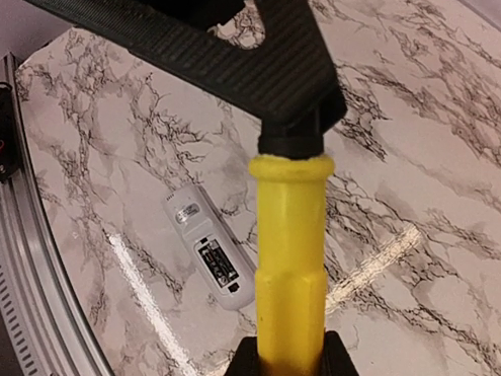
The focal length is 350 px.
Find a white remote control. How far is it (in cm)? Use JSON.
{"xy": [225, 267], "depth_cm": 32.8}
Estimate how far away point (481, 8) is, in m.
0.479
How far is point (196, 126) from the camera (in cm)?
42.1
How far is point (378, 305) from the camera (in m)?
0.319
